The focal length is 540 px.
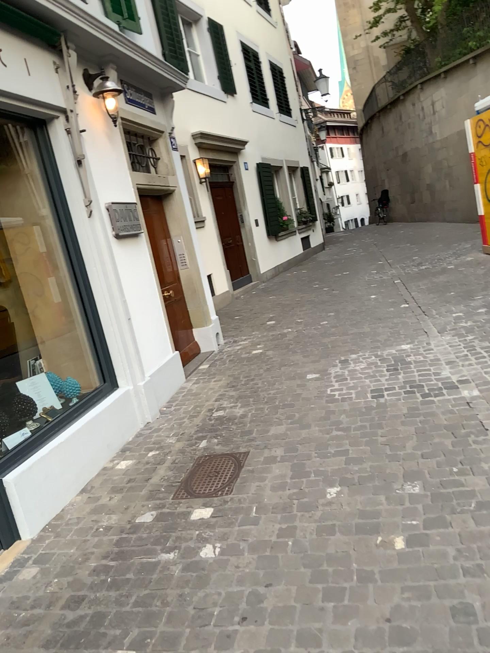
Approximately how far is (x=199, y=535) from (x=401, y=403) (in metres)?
1.77

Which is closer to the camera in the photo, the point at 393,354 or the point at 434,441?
the point at 434,441

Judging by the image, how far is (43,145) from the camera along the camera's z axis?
385 cm

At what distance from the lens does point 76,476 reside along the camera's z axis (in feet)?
11.1

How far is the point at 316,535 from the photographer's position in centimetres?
243

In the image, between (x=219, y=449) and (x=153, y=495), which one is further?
(x=219, y=449)

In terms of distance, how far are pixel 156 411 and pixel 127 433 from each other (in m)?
0.43

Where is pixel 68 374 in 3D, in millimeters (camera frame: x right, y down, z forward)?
(-1398, 398, 4289)

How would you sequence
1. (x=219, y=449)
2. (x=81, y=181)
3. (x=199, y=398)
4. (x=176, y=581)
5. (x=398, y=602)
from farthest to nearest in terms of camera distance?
(x=199, y=398)
(x=81, y=181)
(x=219, y=449)
(x=176, y=581)
(x=398, y=602)

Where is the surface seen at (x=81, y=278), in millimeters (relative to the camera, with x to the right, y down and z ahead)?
(-1233, -350, 4078)

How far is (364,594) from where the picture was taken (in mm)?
2020

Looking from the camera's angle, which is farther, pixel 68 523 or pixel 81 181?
pixel 81 181

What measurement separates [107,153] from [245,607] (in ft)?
11.8

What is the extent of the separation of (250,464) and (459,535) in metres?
1.34

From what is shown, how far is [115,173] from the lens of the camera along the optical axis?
177 inches

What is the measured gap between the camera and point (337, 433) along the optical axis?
3443mm

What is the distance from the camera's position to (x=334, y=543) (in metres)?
2.35

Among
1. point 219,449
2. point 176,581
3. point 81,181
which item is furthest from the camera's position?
point 81,181

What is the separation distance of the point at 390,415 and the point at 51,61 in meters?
3.33

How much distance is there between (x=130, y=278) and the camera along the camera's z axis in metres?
4.56

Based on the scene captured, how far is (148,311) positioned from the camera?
4777 mm

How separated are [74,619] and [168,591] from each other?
1.27ft

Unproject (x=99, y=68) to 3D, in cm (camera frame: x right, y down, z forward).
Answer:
(-123, -216, 458)
